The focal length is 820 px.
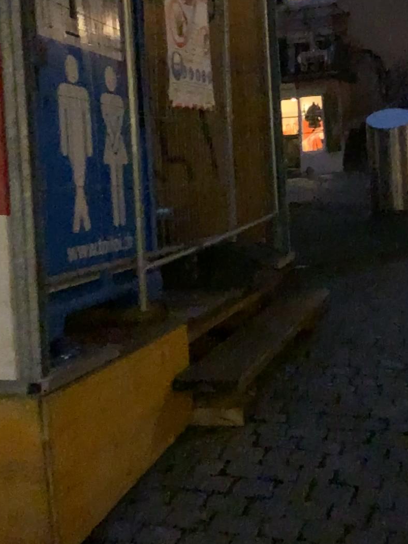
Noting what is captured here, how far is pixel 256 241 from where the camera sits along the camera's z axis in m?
4.76

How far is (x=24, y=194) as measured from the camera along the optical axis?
95.7 inches

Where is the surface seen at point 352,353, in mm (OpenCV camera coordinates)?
(782, 425, 4302)

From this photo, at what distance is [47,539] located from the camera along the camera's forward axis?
101 inches

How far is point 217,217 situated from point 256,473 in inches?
63.8

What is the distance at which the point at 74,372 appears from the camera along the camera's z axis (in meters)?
2.63

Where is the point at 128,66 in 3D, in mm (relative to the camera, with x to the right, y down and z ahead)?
(-299, -813, 3225)

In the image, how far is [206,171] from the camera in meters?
4.12

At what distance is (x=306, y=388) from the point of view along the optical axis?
3.86m

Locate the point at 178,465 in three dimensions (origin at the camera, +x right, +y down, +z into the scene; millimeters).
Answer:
(-92, 721, 3137)

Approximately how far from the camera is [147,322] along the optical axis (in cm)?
345

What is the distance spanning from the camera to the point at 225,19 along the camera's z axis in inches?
170

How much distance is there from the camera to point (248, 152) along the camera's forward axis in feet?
16.2

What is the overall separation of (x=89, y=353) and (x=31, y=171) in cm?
72
